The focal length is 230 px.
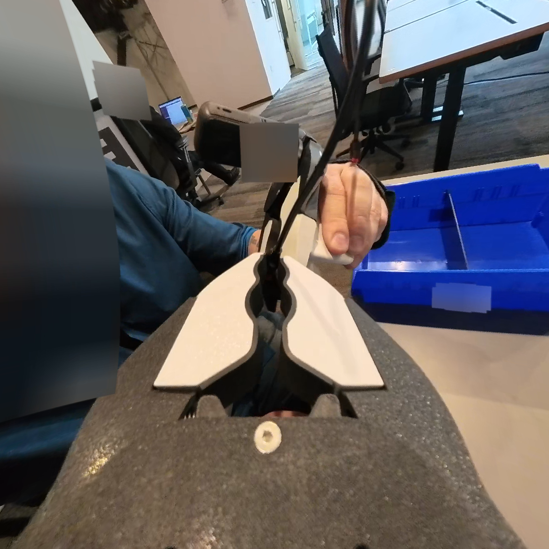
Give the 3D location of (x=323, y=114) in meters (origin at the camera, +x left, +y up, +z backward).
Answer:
(-0.739, 2.428, -3.490)

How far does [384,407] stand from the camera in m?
0.059

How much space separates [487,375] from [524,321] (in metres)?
0.097

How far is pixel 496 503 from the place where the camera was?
22.6 cm

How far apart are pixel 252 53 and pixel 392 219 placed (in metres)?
6.215

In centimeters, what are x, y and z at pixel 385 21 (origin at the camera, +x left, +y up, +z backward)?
(-109.7, 250.4, -228.0)

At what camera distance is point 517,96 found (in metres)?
2.019

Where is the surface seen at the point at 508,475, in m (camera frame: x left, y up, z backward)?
(-0.238, -0.205, -0.234)

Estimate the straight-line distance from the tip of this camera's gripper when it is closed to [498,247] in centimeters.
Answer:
45.7

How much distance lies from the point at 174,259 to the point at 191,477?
15.75 inches

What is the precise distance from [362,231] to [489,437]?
0.947 ft

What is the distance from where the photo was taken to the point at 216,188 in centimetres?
305.9

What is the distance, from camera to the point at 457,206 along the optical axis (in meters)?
0.417

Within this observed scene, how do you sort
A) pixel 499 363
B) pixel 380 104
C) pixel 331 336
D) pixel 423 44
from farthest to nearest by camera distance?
pixel 380 104, pixel 423 44, pixel 499 363, pixel 331 336

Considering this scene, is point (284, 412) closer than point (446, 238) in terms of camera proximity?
No

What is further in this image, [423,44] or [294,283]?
[423,44]

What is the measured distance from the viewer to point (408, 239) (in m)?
0.464

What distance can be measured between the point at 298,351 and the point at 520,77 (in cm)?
369.9

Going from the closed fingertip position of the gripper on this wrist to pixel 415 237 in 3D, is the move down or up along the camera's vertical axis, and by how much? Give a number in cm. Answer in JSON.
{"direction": "up", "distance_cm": 6.7}

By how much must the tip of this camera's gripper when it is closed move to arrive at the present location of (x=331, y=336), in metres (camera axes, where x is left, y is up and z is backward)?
(-0.021, -0.030, 0.066)

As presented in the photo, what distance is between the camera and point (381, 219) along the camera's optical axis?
207 millimetres

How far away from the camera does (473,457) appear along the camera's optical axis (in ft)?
0.820

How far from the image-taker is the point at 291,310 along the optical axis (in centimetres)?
9.0

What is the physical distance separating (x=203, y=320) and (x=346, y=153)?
2594 millimetres

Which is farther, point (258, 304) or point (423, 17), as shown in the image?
point (423, 17)

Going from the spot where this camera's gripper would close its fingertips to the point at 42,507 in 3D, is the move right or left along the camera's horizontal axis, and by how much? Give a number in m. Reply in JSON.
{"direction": "left", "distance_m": 0.042}

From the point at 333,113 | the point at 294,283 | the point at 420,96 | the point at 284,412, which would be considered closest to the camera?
the point at 294,283
